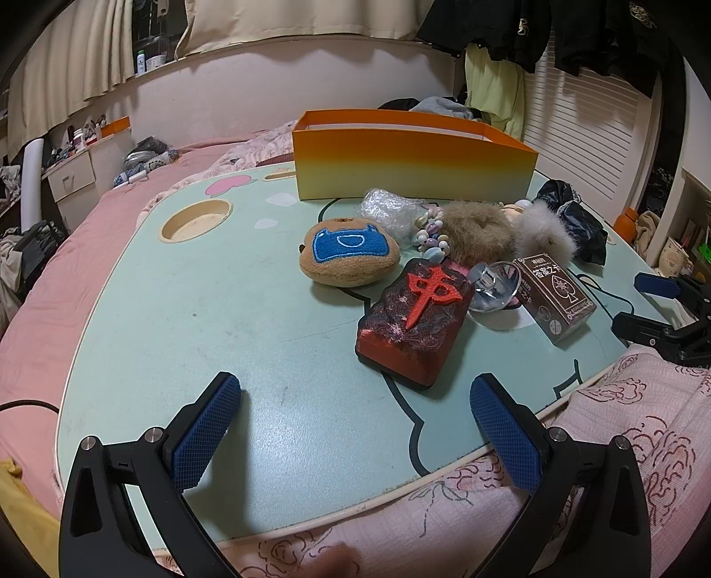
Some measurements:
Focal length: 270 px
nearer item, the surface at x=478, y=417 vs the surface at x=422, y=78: the surface at x=478, y=417
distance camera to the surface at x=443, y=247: 6.9 inches
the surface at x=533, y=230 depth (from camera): 6.4 inches
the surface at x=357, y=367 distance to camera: 5.6 inches
